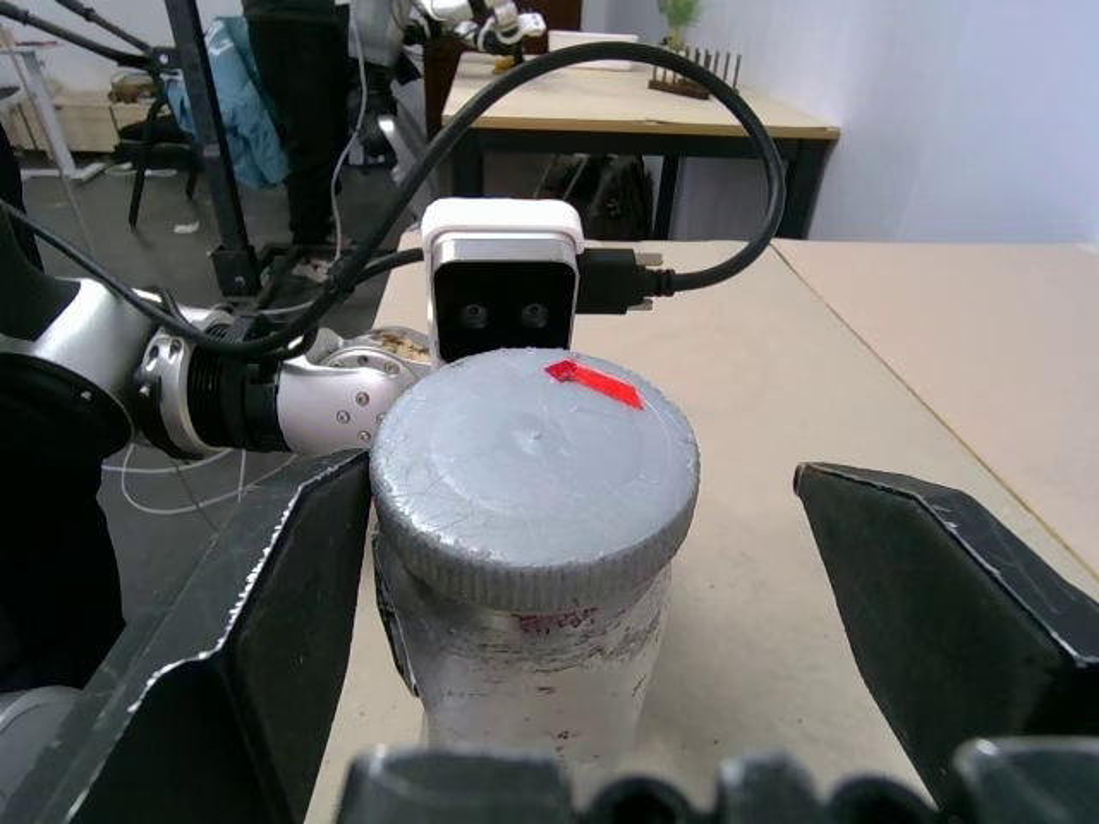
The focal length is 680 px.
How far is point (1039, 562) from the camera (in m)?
0.066
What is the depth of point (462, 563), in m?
0.079
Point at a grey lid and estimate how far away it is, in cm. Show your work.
Pixel: (533, 493)
Edge pixels: (373, 480), (698, 480)
Span in the image = 698 − 373 = 325 px
Real span ≈ 4.4 cm
Distance from the camera = focal length × real span ÷ span in the image = 680 × 4.4 ÷ 325 = 9.2 cm
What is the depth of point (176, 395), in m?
0.268
